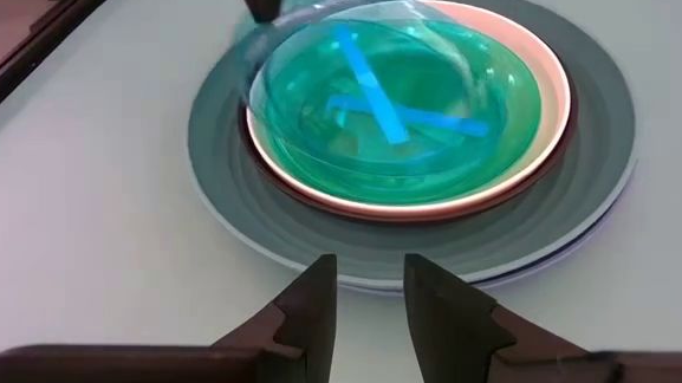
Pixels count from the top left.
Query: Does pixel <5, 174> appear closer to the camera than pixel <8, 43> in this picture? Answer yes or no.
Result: Yes.
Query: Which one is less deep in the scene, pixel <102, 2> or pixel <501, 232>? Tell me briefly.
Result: From the camera's viewpoint, the closer of pixel <102, 2> and pixel <501, 232> is pixel <501, 232>.
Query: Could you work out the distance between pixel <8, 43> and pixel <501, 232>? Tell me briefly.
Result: The vector from pixel <8, 43> to pixel <501, 232> has a length of 48.8 centimeters.
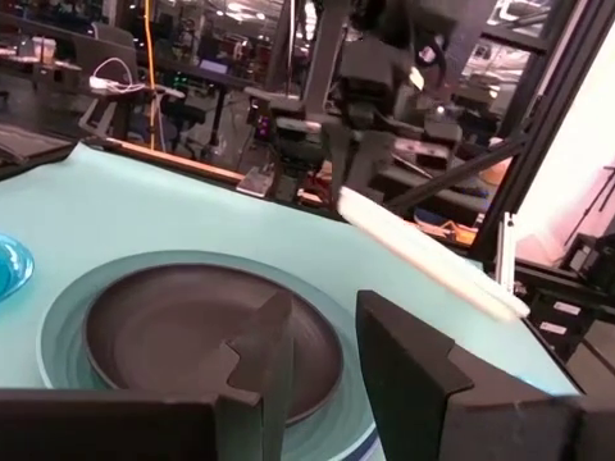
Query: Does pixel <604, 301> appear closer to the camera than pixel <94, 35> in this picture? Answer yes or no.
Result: Yes.
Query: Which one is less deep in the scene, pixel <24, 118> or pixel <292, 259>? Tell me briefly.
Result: From the camera's viewpoint, the closer of pixel <24, 118> and pixel <292, 259> is pixel <292, 259>.
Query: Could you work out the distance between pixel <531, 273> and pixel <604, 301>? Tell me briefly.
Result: The vector from pixel <531, 273> to pixel <604, 301> has a length of 12.6 centimeters.
